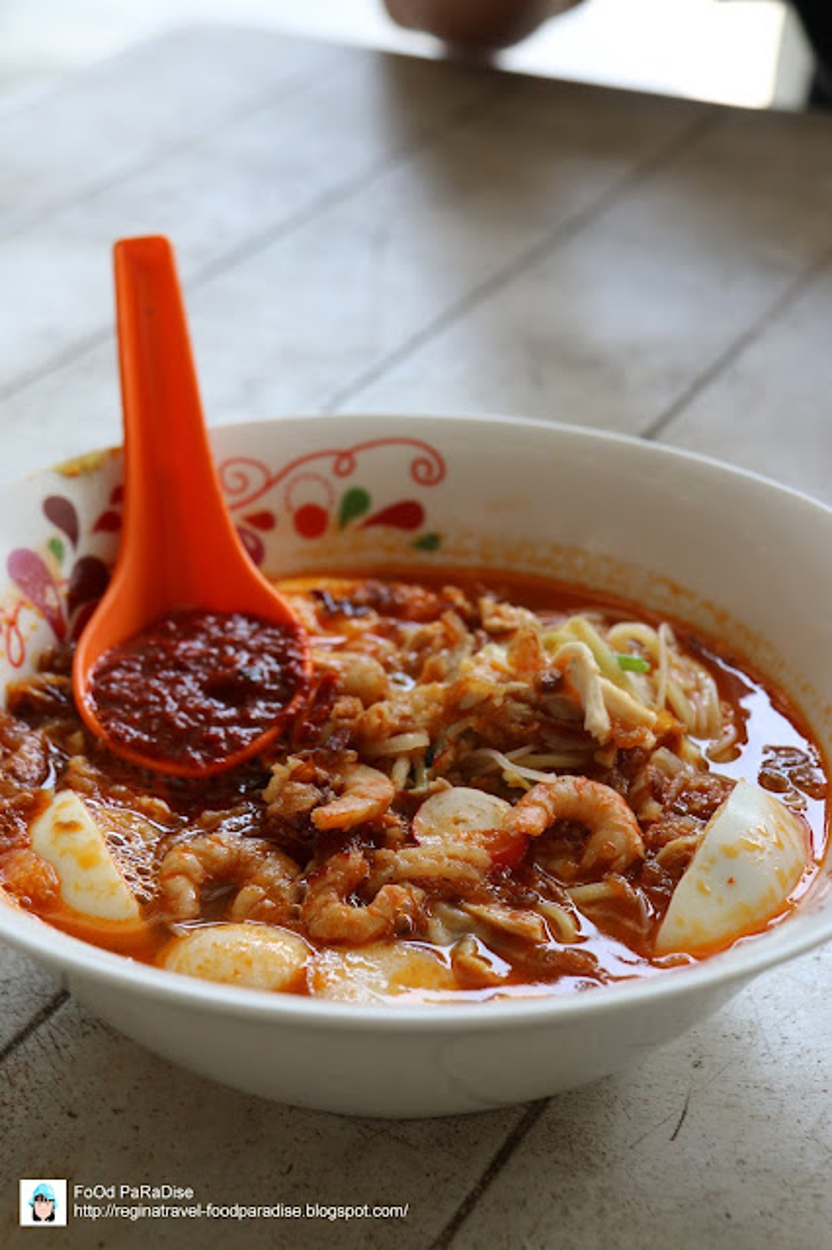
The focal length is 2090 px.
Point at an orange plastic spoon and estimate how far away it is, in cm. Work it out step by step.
Pixel: (170, 506)
Opposite edges: (147, 241), (198, 776)
Size in the image = √((198 − 147)² + (776 − 241)²) = 537 px
Real size ≈ 12.2 cm
Depth = focal length × real size / size in the image = 2090 × 12.2 / 537 = 47.5 cm
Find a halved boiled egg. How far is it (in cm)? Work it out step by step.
Pixel: (737, 874)
Opposite edges: (666, 954), (782, 803)
Size in the image = √((782 − 666)² + (954 − 803)²) = 190 px
Real size ≈ 3.6 cm
Depth = focal length × real size / size in the image = 2090 × 3.6 / 190 = 39.6 cm
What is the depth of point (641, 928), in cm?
40.1
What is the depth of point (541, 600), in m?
0.497
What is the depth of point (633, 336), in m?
0.651
